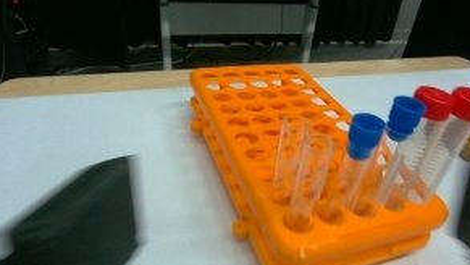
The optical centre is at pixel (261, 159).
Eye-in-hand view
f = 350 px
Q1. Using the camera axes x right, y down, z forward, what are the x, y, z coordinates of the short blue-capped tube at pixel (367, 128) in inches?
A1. [2.0, -0.6, 6.7]

